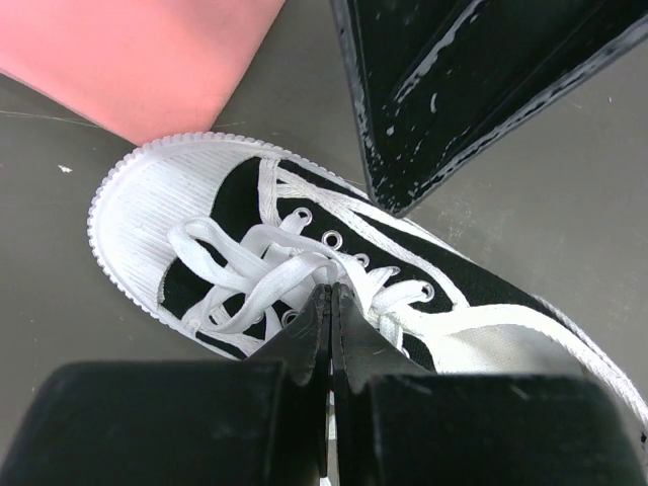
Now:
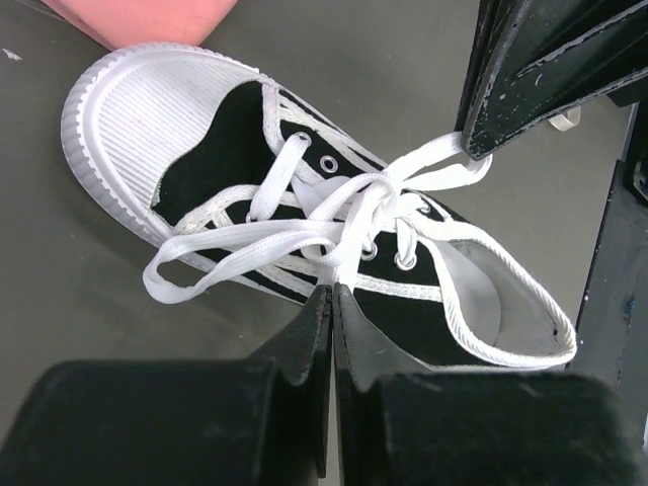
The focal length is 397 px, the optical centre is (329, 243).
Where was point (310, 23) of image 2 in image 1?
[335, 61]
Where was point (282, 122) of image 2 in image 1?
[280, 200]
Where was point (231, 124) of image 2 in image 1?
[230, 209]
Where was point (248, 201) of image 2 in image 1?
[243, 295]
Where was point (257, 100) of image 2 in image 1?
[254, 180]
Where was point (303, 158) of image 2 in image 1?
[302, 237]
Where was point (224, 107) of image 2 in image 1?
[222, 193]
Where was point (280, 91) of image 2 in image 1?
[281, 162]
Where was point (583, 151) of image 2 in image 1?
out of view
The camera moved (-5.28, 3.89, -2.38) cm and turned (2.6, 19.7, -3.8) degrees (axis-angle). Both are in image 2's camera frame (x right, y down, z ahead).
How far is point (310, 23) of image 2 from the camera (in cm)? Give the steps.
In image 1: (335, 61)
Lens distortion: small
With the camera's turn undone = (335, 61) rotated by (-2.6, -19.7, 3.8) degrees = (207, 70)
Shift in x = 207 - 310 = -103 px
Pixels from centre = 207 - 329 = -122 px
Depth = (focal length * move right - pixels from centre * move ahead) / shift = (397 * (-5.28) - (-122) * (-2.38)) / (-103) = (-2096.16 - 290.36) / (-103) = -2386.52 / (-103) = 23.2 cm
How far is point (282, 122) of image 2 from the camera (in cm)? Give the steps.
In image 1: (280, 200)
Lens distortion: small
With the camera's turn undone = (280, 200) rotated by (-2.6, -19.7, 3.8) degrees = (133, 206)
Shift in x = 133 - 282 = -149 px
Pixels from centre = 133 - 329 = -196 px
Depth = (focal length * move right - pixels from centre * move ahead) / shift = (397 * (-5.28) - (-196) * (-2.38)) / (-149) = (-2096.16 - 466.48) / (-149) = -2562.64 / (-149) = 17.2 cm
